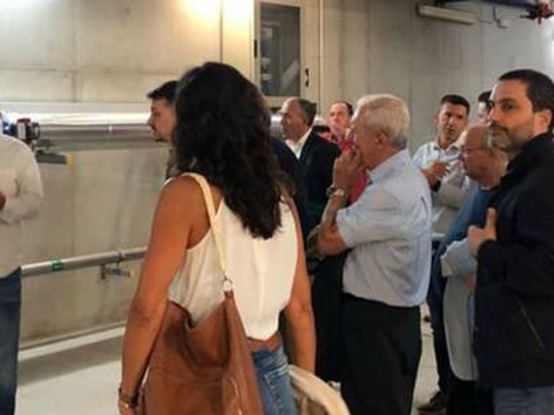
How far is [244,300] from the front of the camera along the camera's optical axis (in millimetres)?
2034

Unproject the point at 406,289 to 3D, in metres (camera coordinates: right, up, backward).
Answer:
(0.37, -0.23, -2.91)

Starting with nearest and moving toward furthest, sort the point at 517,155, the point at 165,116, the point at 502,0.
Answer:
the point at 517,155
the point at 165,116
the point at 502,0

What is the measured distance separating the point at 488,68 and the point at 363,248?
28.4 feet

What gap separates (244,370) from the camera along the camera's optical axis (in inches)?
75.4

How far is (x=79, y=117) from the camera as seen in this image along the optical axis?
577 centimetres

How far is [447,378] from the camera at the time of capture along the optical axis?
4.61 m

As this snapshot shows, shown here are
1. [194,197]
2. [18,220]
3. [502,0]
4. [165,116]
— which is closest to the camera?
[194,197]

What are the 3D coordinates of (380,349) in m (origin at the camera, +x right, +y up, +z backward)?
(0.29, -0.40, -2.87)

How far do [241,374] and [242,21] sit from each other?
6.21m

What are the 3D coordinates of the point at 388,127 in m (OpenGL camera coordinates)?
(0.32, 0.23, -2.93)

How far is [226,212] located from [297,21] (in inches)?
262

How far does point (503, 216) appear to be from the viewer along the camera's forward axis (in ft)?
8.36

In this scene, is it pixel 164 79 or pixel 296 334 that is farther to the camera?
pixel 164 79

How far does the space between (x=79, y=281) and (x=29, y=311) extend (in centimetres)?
48

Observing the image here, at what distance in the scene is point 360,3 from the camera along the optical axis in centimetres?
925

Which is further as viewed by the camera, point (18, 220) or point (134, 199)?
point (134, 199)

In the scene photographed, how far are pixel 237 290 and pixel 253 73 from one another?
609 centimetres

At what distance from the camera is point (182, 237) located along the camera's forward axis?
1952mm

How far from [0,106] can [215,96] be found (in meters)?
4.04

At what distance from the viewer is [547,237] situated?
244 centimetres

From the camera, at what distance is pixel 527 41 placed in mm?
11839
